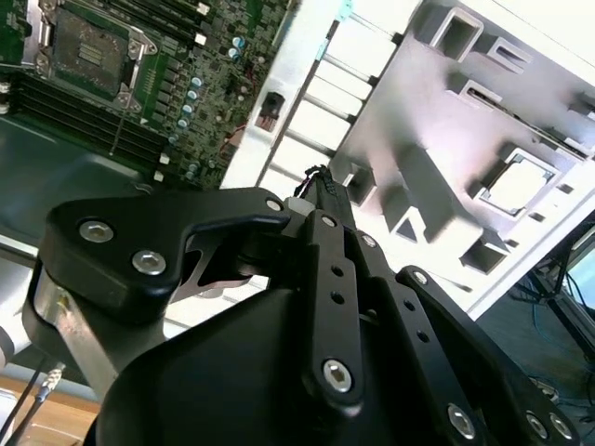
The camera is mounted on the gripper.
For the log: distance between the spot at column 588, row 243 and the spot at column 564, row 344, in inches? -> 26 inches.
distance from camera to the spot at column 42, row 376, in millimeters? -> 515 millimeters.
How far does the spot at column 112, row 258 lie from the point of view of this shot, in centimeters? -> 7 centimeters.
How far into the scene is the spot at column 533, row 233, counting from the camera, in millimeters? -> 417 millimeters.
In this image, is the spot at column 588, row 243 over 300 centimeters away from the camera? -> No.
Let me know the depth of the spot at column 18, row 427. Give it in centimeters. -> 47 centimeters.
